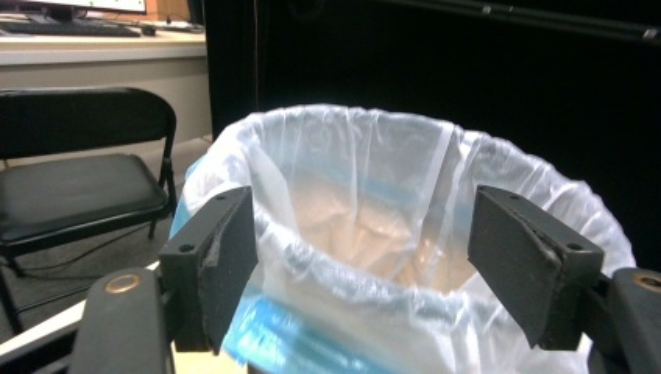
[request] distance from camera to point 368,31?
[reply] 128.7 centimetres
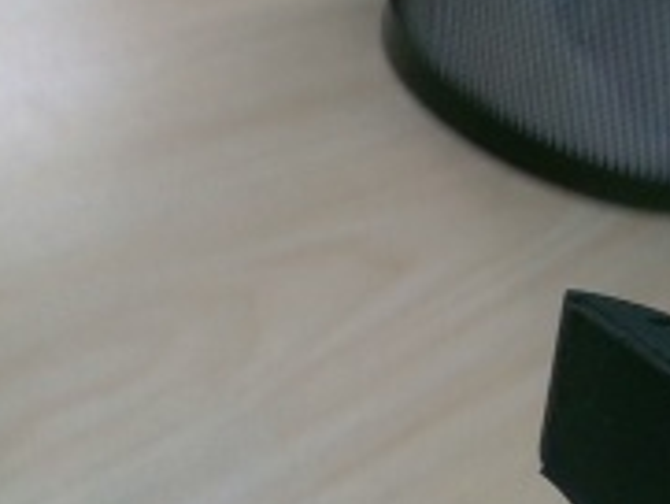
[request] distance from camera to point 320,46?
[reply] 35.3 centimetres
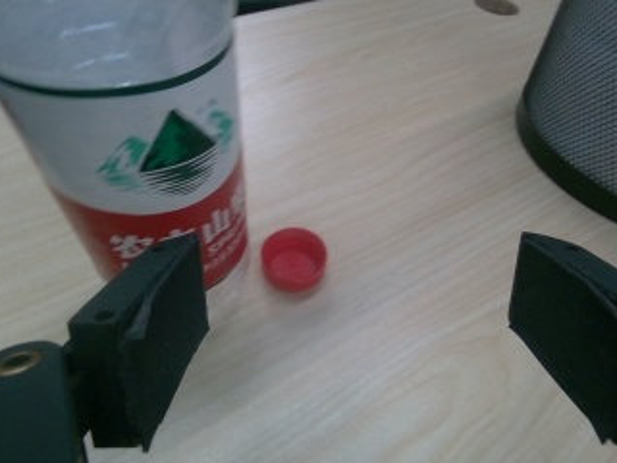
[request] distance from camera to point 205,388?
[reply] 17.1 centimetres
